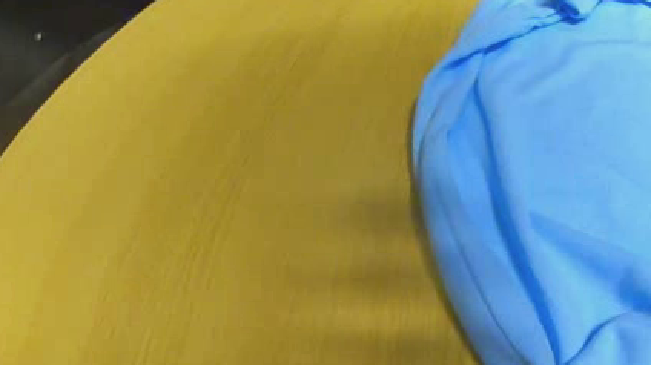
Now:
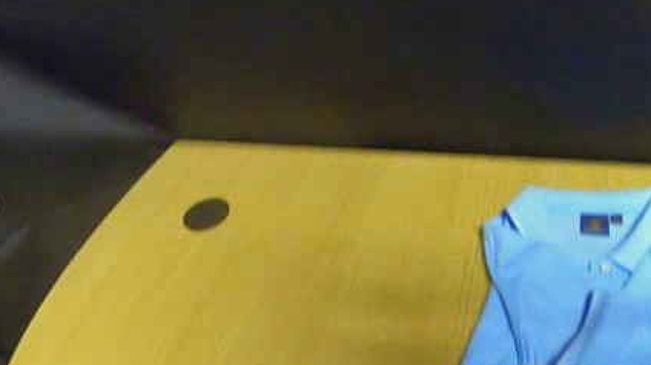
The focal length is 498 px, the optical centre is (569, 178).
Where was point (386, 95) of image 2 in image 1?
out of view
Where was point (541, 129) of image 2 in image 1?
out of view
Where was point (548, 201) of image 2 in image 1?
out of view
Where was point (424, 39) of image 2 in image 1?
out of view
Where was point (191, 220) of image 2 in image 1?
out of view
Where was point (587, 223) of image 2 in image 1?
out of view
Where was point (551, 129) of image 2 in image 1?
out of view
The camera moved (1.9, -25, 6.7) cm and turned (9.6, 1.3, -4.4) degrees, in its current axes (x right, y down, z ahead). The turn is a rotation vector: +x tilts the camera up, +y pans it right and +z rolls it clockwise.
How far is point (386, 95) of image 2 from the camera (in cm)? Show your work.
In image 1: out of view, so can't triangulate
Estimated depth ≈ 42.2 cm
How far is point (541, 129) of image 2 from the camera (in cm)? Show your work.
In image 1: out of view, so can't triangulate
Estimated depth ≈ 47.3 cm
